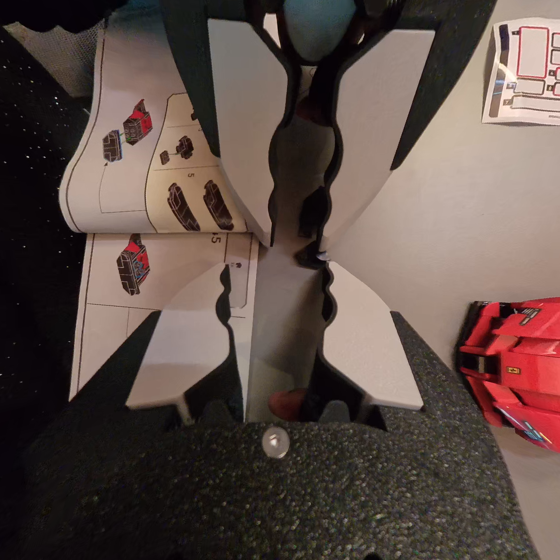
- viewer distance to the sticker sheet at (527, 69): 14 centimetres.
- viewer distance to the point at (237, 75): 8 centimetres.
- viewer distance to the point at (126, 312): 16 centimetres.
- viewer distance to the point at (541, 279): 13 centimetres.
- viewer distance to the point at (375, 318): 9 centimetres.
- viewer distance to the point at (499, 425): 12 centimetres.
